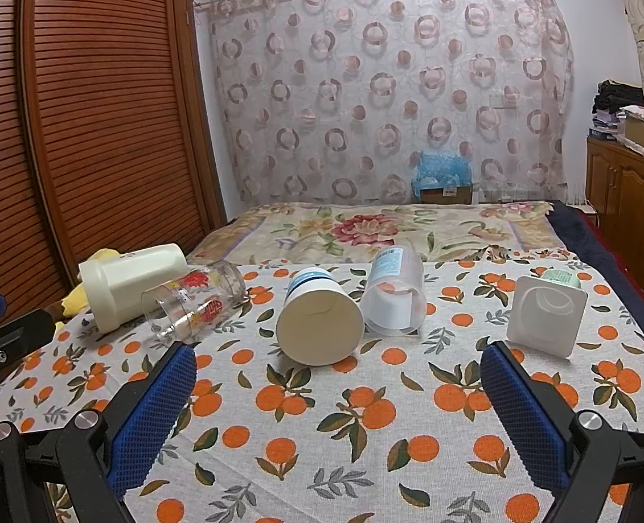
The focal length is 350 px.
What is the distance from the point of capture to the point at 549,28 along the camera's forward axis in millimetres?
1397

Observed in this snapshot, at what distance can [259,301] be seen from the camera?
1.320ft

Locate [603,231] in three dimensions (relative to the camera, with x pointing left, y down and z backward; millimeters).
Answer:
(-1641, -160, -1563)

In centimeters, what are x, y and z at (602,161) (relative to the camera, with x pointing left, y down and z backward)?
(-162.0, -56.8, -149.3)

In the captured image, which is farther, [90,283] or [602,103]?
[602,103]

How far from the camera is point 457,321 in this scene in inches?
12.22

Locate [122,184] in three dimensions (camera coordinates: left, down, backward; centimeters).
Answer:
(66.5, -25.0, -101.2)

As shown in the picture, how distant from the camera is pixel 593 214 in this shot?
1643 mm

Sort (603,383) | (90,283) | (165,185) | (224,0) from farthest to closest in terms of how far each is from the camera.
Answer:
1. (224,0)
2. (165,185)
3. (90,283)
4. (603,383)

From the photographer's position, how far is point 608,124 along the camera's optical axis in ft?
4.555

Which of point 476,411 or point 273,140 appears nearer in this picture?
point 476,411

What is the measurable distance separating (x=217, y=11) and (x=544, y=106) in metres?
2.233

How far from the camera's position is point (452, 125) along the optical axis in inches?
74.52

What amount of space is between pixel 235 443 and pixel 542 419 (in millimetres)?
214

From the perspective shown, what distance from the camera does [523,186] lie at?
1.860 m

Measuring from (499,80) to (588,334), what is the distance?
6.480 ft

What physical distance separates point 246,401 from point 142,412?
0.657 ft

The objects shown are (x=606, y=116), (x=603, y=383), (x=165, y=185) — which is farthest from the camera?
(x=606, y=116)

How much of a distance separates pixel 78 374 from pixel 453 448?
1.202 ft

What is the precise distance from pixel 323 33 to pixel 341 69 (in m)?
0.268

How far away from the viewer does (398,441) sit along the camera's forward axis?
20.6 cm

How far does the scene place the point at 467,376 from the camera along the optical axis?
0.807ft

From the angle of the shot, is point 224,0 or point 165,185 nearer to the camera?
point 165,185
